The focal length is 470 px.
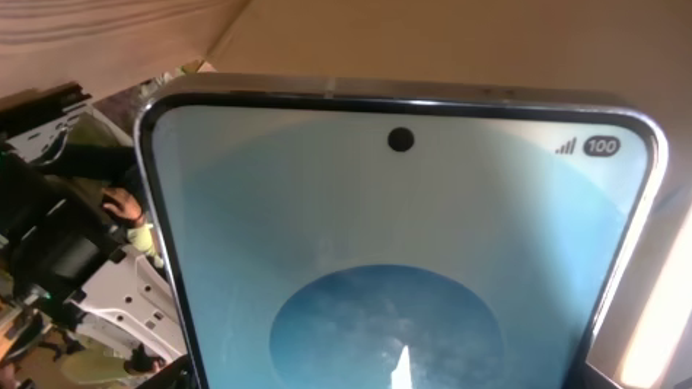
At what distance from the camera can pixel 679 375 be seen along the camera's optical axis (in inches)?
86.77

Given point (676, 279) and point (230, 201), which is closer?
point (230, 201)

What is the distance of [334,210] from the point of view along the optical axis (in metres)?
0.069

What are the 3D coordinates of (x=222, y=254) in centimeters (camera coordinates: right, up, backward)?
(-1.9, -0.9, -7.5)

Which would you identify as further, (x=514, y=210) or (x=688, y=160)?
(x=688, y=160)

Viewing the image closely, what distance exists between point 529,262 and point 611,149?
0.81 inches

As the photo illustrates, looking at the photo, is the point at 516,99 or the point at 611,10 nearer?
the point at 516,99

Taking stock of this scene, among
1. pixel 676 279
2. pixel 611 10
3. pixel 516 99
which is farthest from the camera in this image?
pixel 676 279

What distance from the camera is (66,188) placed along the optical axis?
0.457m

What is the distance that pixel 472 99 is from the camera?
0.061 metres

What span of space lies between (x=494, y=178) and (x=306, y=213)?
0.090 feet

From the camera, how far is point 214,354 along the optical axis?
8.4cm

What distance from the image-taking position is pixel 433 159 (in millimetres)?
64

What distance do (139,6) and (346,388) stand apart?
1.767ft

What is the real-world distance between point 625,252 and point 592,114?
0.075 feet

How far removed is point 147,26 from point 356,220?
0.596 m

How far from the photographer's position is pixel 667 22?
72.6 centimetres

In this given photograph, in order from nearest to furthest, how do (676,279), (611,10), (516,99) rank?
(516,99), (611,10), (676,279)

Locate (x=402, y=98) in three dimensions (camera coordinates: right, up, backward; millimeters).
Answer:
(7, 12, -61)

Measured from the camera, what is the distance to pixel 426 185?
66 mm

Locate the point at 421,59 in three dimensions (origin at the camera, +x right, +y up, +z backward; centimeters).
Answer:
(13.4, 23.8, -83.1)

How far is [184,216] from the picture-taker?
0.072 m

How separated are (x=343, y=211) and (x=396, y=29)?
2.652 ft
